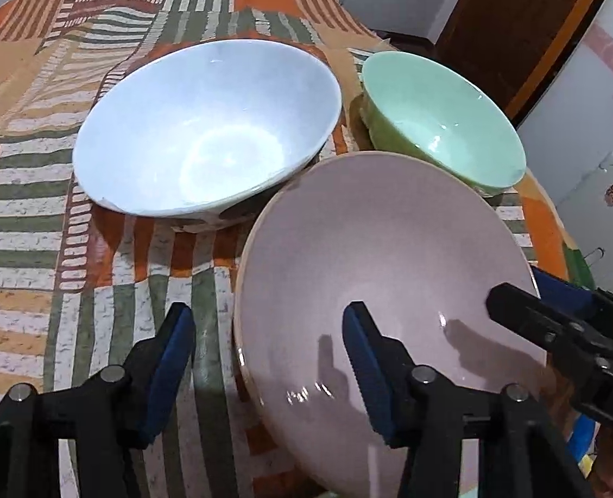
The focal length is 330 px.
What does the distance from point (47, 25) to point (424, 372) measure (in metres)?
0.605

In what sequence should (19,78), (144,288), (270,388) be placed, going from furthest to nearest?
(19,78) → (144,288) → (270,388)

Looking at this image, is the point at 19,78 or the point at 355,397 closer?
the point at 355,397

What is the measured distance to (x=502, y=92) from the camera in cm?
152.4

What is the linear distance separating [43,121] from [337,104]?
0.697 feet

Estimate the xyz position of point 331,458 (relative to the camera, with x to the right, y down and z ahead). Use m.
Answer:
(0.010, 0.070, 0.095)

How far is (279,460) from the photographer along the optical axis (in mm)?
125

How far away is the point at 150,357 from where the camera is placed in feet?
0.265

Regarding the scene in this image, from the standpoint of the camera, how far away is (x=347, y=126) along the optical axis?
0.734 ft

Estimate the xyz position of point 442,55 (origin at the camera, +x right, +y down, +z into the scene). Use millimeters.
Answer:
(936, -1242, 1796)

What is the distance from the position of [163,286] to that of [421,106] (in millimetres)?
246

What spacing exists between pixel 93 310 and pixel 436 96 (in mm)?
299

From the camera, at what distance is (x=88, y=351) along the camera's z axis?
13.1 centimetres

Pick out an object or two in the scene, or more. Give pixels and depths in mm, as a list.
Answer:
- large pink bowl [384,275]: 169 mm
- white bowl [207,134]: 197 mm
- patchwork cloth [14,210]: 149 mm
- mint green bowl [438,126]: 263 mm

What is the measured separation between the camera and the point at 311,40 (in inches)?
13.33

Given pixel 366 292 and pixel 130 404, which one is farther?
pixel 366 292

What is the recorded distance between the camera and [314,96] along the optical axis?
0.161m

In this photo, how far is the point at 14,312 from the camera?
0.127 m
